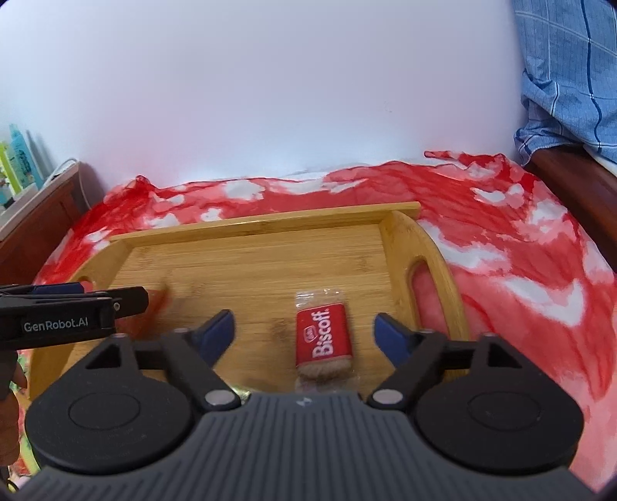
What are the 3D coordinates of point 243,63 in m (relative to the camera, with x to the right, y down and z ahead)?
(-0.103, -0.306, 0.407)

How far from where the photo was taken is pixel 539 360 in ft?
0.464

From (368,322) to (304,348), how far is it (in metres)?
0.050

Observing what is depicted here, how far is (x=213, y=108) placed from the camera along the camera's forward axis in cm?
46.1

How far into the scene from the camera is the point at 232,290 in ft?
0.786

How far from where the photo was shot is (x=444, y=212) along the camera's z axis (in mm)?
298

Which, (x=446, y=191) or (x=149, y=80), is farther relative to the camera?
(x=149, y=80)

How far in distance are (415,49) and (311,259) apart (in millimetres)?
387

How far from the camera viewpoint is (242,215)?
0.366 m

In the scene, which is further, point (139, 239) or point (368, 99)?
point (368, 99)

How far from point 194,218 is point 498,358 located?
0.386 meters

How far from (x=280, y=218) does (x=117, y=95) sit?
0.484 meters

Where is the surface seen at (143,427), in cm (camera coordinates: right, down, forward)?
(-3.2, 3.6, 4.1)

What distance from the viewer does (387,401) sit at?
0.055 meters

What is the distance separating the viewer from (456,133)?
0.440 metres

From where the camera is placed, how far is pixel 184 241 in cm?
31.1

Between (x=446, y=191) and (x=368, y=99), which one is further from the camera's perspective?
(x=368, y=99)

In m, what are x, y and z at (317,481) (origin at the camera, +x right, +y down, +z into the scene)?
(0.002, 0.038, 0.034)

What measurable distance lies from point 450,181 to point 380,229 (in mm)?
183

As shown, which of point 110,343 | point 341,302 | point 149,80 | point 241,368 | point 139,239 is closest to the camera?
point 110,343

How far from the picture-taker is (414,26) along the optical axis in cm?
33.5

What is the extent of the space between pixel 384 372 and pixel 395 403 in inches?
4.64

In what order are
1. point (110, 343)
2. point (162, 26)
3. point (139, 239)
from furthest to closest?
point (162, 26), point (139, 239), point (110, 343)
